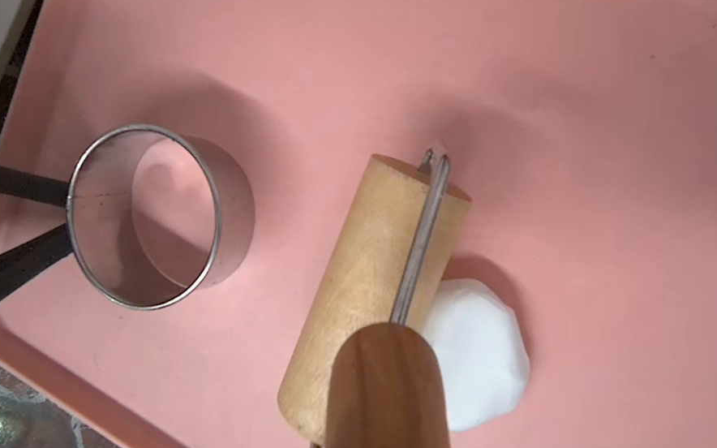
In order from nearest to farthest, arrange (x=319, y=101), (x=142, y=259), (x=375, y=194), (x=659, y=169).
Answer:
1. (x=375, y=194)
2. (x=659, y=169)
3. (x=319, y=101)
4. (x=142, y=259)

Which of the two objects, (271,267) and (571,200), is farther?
(271,267)

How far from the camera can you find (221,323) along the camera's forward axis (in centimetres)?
25.9

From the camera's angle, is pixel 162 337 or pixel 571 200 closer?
pixel 571 200

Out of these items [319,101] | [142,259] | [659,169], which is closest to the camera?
[659,169]

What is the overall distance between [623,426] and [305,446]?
0.441ft

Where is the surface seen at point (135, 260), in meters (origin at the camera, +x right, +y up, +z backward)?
(-0.101, -0.014, -0.257)

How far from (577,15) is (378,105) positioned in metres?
0.086

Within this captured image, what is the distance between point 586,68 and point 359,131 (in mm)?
95

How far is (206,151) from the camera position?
229 mm

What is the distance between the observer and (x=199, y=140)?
244 mm

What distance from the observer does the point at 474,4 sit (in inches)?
8.47

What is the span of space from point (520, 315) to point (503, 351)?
17 millimetres

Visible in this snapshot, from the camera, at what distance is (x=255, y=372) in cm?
25.7

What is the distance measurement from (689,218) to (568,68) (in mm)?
70

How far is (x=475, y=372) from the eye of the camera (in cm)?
21.7

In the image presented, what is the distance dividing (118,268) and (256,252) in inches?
2.33

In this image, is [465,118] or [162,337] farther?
[162,337]

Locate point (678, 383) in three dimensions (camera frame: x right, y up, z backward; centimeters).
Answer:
(12.3, -5.7, -20.9)

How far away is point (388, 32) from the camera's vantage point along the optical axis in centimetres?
22.5

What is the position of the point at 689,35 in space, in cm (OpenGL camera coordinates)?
(12.5, 6.7, -19.6)

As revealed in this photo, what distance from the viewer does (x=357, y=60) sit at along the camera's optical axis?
23.0 centimetres

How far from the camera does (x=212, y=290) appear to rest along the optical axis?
259mm
